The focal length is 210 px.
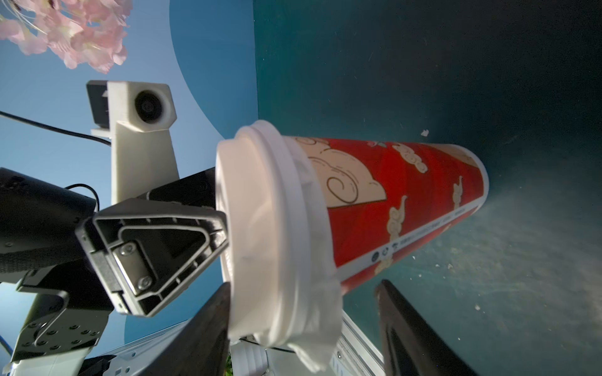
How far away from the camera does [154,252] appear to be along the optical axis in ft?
0.42

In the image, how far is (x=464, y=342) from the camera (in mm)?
182

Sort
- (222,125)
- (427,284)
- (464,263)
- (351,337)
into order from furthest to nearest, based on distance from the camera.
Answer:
1. (222,125)
2. (351,337)
3. (427,284)
4. (464,263)

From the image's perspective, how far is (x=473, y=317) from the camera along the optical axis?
0.571ft

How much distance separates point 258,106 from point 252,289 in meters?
0.60

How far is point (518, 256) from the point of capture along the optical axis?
0.15 m

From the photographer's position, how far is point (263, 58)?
0.53 m

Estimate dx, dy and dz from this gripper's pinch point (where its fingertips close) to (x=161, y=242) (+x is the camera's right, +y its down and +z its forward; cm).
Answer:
(-8.7, -1.4, 3.6)

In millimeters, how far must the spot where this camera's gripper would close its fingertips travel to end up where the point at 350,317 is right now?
272

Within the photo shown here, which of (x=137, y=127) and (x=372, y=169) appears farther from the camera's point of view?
(x=137, y=127)

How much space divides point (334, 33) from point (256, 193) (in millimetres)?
301

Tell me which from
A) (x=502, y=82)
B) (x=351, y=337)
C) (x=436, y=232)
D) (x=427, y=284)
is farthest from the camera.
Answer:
(x=351, y=337)

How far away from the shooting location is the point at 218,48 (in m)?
0.57

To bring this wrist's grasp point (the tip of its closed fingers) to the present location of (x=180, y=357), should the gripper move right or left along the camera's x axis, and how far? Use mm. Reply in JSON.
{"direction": "left", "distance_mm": 35}

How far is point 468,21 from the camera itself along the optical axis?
6.31 inches

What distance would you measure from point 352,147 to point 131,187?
0.15 m

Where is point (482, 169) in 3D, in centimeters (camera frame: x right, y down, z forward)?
(13.6, -0.7, 15.7)

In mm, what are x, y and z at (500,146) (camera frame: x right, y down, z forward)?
(143, -22, 150)

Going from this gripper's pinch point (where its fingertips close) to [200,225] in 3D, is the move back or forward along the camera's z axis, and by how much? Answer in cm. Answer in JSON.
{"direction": "forward", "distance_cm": 2.3}

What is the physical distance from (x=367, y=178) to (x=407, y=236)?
0.03 metres

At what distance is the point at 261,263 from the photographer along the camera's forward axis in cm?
6.7

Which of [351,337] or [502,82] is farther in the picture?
[351,337]

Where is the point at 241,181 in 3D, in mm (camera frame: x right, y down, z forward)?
(-20, 0, 72)

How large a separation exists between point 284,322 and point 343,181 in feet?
0.17

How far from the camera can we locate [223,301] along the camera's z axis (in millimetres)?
82

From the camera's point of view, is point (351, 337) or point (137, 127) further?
point (351, 337)

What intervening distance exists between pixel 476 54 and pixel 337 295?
0.19 metres
